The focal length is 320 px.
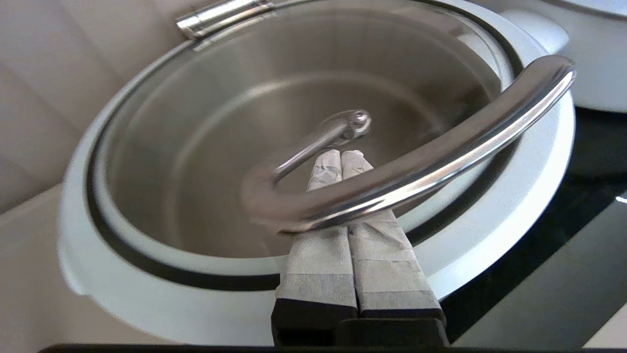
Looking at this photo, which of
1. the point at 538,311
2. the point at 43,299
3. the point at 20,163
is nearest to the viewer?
the point at 538,311

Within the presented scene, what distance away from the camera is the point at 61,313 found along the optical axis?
0.311 m

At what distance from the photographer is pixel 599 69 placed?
0.310 meters

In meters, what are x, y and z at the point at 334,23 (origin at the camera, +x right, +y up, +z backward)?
(0.023, 0.175, -0.348)

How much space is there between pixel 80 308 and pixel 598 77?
56.6 cm

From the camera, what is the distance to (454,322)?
0.874ft

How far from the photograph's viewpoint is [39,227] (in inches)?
14.61

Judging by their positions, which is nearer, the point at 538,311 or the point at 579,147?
the point at 538,311

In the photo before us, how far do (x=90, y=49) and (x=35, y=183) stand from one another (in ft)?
0.625

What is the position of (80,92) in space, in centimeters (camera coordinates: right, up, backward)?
(-27.1, 10.4, -36.5)

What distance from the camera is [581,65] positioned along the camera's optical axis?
314 mm

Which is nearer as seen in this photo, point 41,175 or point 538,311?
point 538,311

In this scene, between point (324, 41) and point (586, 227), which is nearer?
point (586, 227)

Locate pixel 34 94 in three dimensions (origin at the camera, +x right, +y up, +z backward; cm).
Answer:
(-30.5, 9.7, -34.4)

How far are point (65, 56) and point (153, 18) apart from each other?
0.099 metres

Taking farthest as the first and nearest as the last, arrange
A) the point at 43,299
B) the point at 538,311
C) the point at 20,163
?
the point at 20,163 > the point at 43,299 > the point at 538,311

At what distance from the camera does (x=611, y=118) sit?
1.159ft

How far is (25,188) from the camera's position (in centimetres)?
39.7

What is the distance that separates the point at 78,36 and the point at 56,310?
0.282m

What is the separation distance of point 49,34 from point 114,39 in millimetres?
57

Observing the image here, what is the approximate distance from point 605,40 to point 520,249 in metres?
0.205

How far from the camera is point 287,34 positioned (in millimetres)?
364

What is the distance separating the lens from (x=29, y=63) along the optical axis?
325 mm
